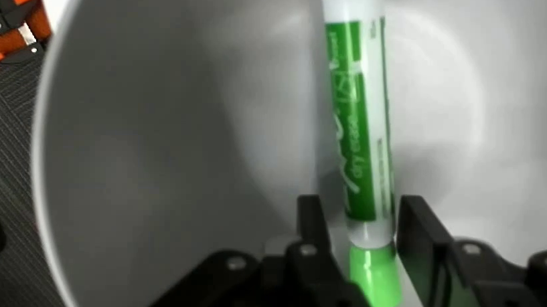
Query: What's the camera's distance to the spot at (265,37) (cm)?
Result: 16.1 cm
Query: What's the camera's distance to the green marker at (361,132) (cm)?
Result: 15.1 cm
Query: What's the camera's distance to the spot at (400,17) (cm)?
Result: 16.5 cm
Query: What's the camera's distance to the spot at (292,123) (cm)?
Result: 17.3 cm
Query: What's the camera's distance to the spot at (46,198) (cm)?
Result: 10.6 cm
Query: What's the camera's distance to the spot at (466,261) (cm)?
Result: 12.1 cm
